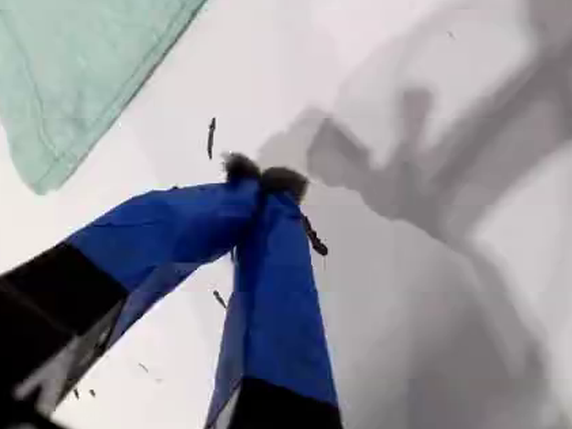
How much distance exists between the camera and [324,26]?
0.204 metres

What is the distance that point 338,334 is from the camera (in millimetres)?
210

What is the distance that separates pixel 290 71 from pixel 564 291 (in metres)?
0.102

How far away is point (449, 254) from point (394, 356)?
36 mm

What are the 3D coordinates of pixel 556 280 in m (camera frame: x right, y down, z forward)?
(0.069, 0.017, 0.176)

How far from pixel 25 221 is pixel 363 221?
0.172 m

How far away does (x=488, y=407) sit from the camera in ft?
0.612

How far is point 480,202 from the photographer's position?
18.6 centimetres

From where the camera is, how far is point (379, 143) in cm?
19.9

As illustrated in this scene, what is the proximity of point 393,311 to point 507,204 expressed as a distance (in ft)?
0.149

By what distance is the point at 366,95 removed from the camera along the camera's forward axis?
0.655ft

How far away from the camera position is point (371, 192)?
202 millimetres

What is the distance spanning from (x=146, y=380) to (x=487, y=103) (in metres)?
0.161

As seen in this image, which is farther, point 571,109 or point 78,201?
point 78,201

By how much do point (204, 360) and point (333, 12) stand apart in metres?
0.125

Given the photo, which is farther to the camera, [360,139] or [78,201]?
[78,201]

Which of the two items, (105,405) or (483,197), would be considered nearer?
(483,197)

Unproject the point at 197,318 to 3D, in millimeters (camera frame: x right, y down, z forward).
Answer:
(-32, 38, 237)

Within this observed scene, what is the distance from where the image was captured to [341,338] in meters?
0.210

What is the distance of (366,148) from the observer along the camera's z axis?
20.2cm

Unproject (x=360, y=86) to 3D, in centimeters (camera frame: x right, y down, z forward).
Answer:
(2.2, -3.8, 20.0)
